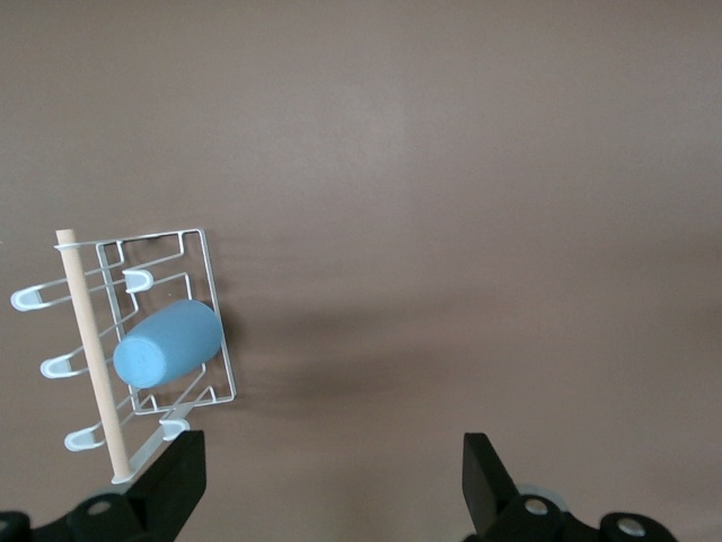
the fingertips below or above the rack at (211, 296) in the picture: below
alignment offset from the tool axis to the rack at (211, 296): left: 18.5 centimeters / up: 0.2 centimeters
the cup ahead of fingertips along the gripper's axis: 25.5 centimeters
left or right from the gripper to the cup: left
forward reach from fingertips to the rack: 39.3 centimeters
